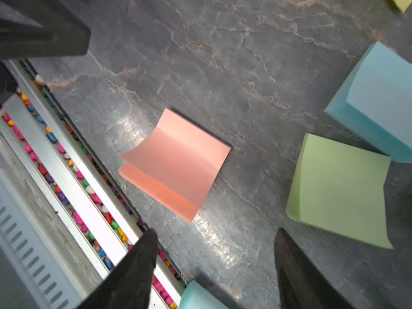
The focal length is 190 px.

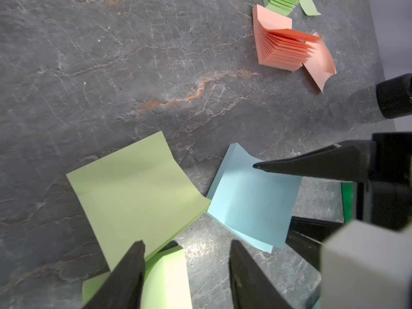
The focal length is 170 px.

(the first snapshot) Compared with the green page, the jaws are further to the left in the image.
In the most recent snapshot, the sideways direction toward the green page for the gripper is left.
